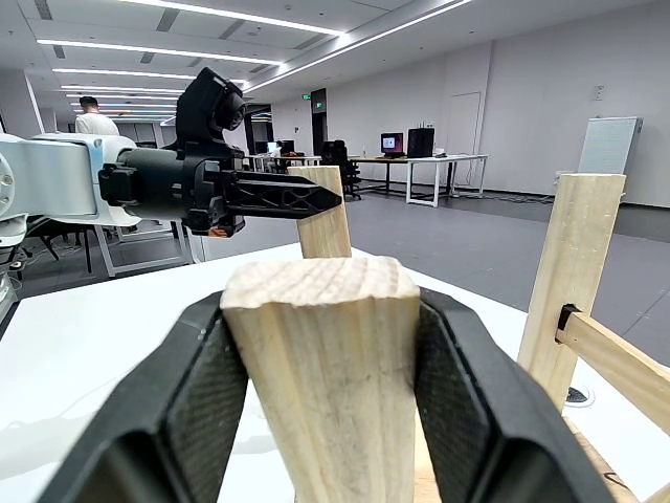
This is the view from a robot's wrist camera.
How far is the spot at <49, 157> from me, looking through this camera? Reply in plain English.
The camera is 200 millimeters from the spot at <49, 157>.
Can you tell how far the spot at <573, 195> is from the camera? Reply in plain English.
Its depth is about 206 millimeters.
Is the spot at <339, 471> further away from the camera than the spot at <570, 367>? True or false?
False.
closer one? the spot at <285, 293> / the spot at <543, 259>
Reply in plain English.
The spot at <285, 293>.
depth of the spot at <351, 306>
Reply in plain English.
That's 72 millimeters.
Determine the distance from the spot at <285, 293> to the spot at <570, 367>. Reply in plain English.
Close to 265 millimeters.
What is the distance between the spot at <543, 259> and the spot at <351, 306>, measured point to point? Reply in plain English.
~215 millimeters
